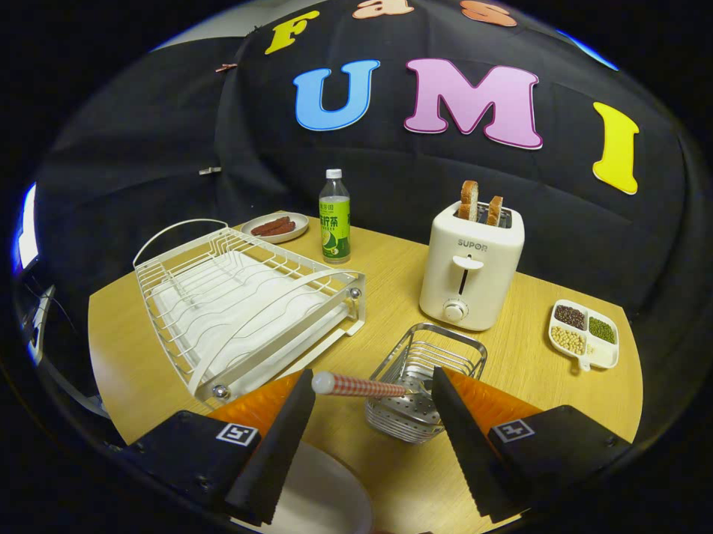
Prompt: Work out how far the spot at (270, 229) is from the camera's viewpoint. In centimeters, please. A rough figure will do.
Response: 65

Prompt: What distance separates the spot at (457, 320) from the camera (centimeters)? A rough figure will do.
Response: 30

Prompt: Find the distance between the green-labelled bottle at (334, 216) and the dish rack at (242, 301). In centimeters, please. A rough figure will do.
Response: 24

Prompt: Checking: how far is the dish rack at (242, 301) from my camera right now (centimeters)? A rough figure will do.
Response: 37

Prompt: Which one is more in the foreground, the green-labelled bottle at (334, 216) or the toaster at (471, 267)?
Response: toaster

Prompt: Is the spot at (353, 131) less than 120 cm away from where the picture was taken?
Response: yes

